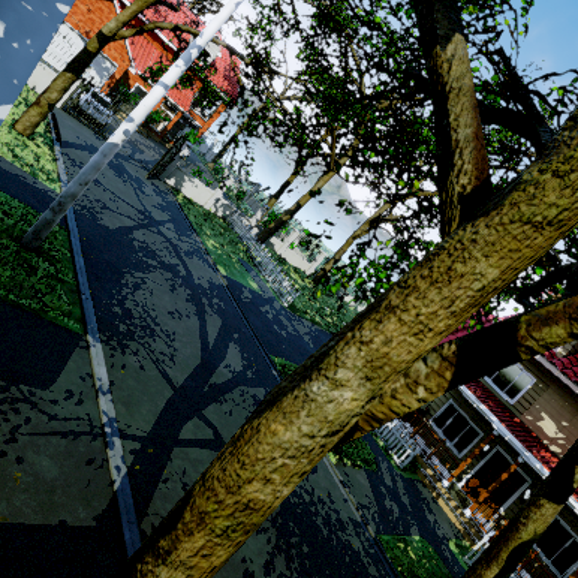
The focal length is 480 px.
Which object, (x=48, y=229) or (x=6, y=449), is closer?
(x=6, y=449)

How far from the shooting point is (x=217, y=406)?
11.5 metres

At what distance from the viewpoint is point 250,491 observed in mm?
3158

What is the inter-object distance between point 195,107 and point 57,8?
41.0 m

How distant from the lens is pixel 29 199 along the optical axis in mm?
12938

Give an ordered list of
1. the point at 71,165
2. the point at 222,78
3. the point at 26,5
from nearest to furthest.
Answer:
the point at 26,5 → the point at 71,165 → the point at 222,78

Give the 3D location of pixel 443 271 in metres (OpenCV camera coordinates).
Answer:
(0.92, -0.11, 2.75)

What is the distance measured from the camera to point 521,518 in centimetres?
1105

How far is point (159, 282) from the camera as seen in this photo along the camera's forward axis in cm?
1503

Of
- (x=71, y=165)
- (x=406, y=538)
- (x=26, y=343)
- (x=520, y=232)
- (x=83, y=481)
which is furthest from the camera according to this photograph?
(x=71, y=165)

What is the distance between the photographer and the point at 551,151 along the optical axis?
2685mm

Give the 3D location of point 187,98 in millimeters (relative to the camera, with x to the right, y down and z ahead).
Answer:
(-7734, -14998, 37378)

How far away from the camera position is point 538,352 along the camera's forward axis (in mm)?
3190

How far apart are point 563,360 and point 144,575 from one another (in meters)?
18.5

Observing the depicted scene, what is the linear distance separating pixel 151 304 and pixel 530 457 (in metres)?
13.0

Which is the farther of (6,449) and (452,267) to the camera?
(6,449)

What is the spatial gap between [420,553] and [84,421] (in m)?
9.52

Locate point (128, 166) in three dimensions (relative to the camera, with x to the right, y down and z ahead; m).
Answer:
(-7.82, -6.10, 24.12)

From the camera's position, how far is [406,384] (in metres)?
3.23

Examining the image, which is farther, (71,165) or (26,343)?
(71,165)

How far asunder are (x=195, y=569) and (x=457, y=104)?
364 cm

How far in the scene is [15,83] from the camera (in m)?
2.78

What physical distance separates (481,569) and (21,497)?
9.94 m
